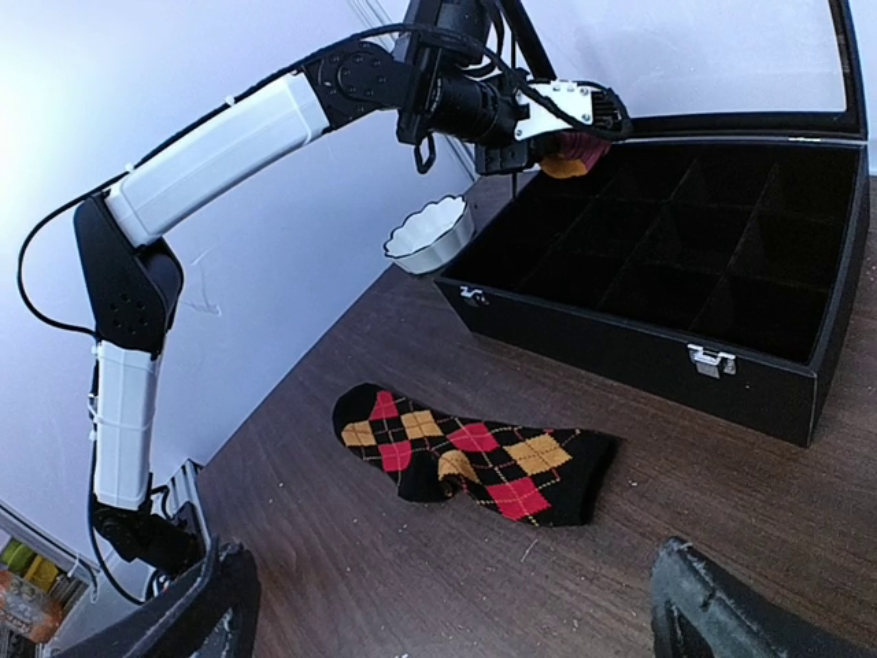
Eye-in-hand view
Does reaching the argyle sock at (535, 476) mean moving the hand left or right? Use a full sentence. The side of the gripper that the argyle sock at (535, 476) is on is the right.
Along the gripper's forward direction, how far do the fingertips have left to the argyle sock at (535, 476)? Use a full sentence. To be level with the argyle sock at (535, 476), the gripper must still advance 18.9 cm.
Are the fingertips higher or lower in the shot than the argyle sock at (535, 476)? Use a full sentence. The fingertips are lower in the shot.
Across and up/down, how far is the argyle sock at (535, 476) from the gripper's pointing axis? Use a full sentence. The alignment correction needed for the argyle sock at (535, 476) in the end effector's frame is 6.3 cm to the right and 14.2 cm down.
